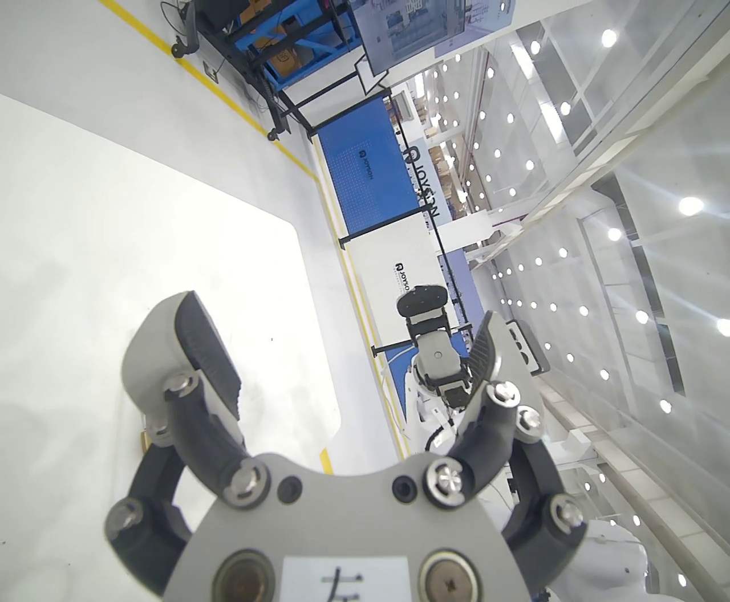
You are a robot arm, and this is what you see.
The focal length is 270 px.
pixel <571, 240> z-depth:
5326 millimeters
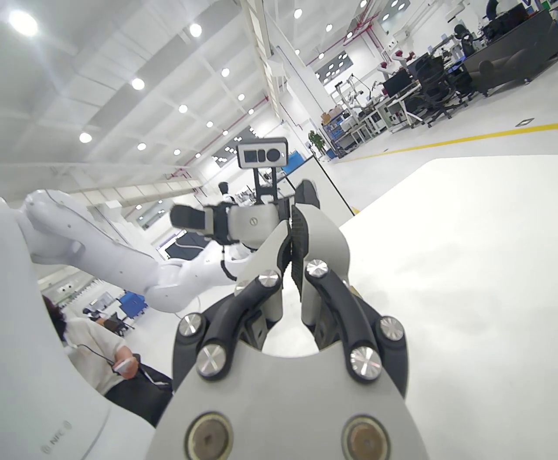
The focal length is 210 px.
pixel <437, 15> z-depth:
4856 millimeters
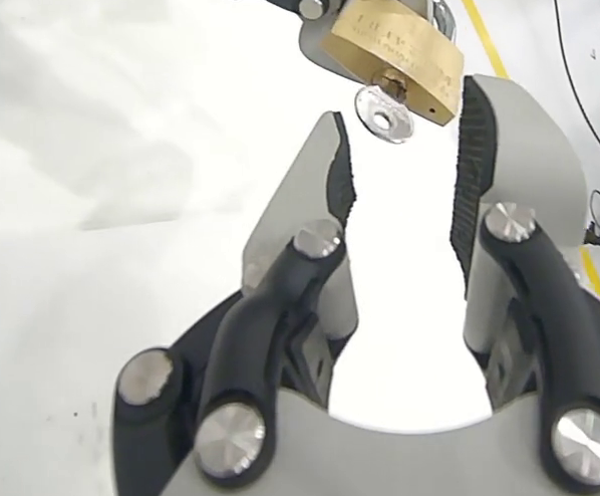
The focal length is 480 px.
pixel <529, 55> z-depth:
2016 millimeters
